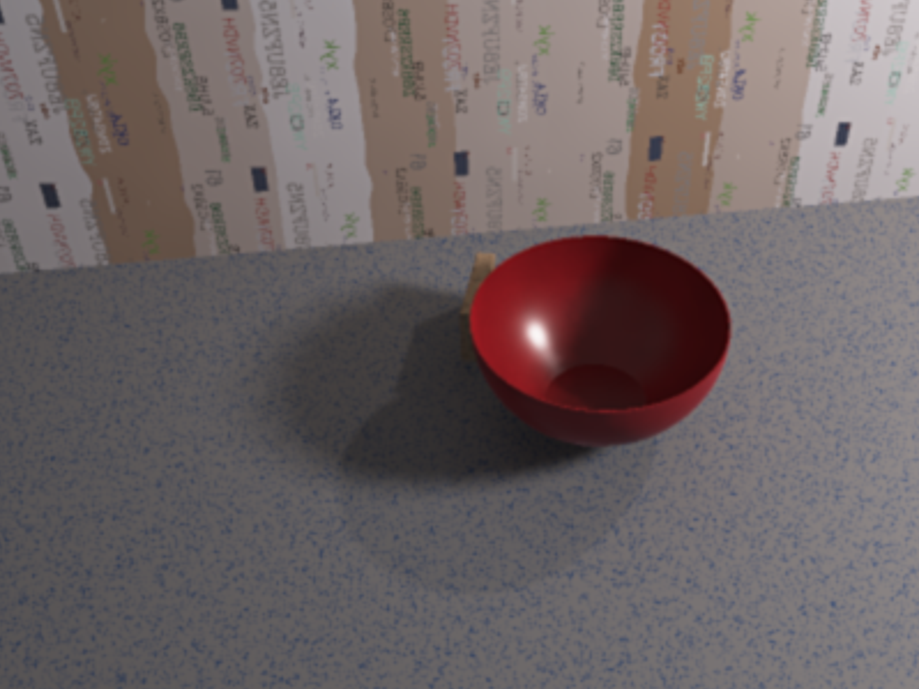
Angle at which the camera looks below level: 44°
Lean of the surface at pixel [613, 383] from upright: 90°
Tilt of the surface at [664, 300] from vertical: 27°
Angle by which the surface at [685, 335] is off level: 55°
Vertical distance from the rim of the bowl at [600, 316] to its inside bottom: 3.4 in
